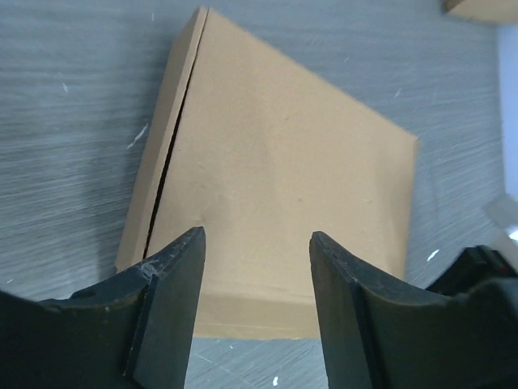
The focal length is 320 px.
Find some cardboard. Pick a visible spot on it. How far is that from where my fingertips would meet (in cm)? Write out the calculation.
Where the fingertips would meet: pixel (254, 232), depth: about 14.9 cm
Cardboard: pixel (267, 157), depth: about 23.0 cm
Ahead = object depth - fingertip depth = 23.0 - 14.9 = 8.1 cm
Right of the fingertips: about 0.8 cm
Down from the fingertips: about -4.5 cm
Total distance = sqrt(ahead^2 + right^2 + down^2) = sqrt(8.1^2 + 0.8^2 + (-4.5)^2) = 9.3 cm
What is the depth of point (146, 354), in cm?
7.5
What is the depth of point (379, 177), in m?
0.301
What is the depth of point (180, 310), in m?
0.105
